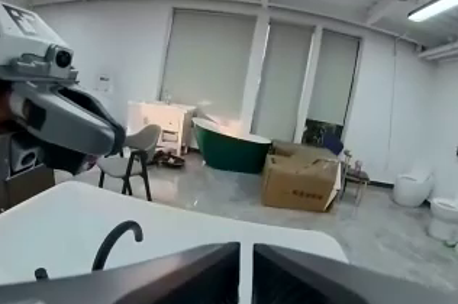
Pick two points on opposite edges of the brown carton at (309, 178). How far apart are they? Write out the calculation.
Real size ~ 88.0 cm
Edge pixels: (263, 173), (341, 182)
Apparent size = sqrt((341 - 263)**2 + (182 - 173)**2) = 79 px
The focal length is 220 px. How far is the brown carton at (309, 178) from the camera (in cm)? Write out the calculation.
Distance from the camera = focal length * real size / apparent size = 220 * 88.0 / 79 = 245.1 cm
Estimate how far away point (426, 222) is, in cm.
249.2
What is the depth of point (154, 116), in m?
3.442
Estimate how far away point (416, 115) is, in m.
3.446
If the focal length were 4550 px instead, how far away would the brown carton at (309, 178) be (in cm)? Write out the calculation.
Distance from the camera = focal length * real size / apparent size = 4550 * 88.0 / 79 = 5068.4 cm
